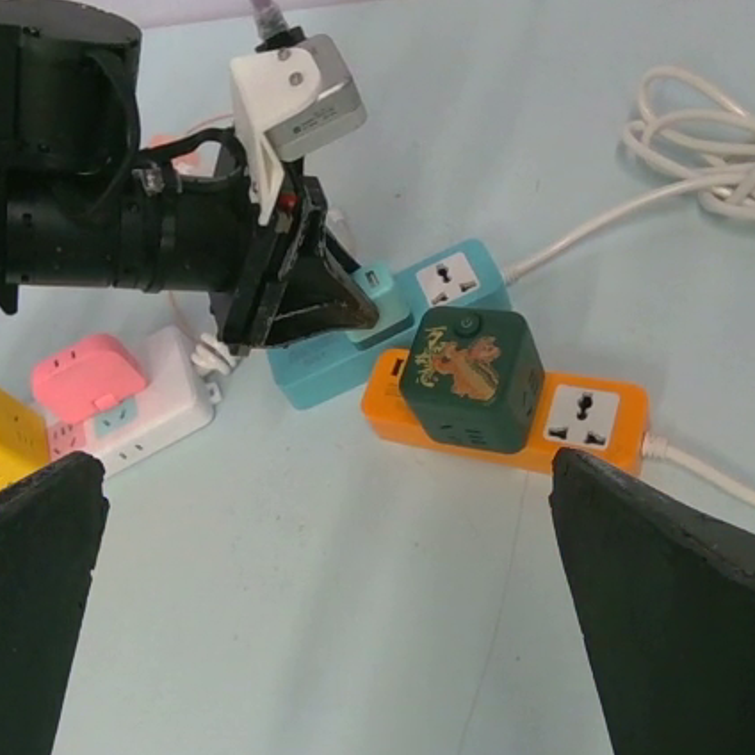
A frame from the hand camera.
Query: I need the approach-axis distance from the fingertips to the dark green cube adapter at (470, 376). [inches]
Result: 6.2 inches
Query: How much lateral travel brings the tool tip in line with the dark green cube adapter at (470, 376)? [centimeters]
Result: right by 7.0 centimeters
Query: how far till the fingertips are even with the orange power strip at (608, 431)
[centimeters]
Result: 15.1 centimeters
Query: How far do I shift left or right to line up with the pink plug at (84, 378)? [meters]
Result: left by 0.162 meters
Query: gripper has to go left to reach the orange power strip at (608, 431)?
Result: no
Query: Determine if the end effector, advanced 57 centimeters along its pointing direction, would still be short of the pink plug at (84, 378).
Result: no
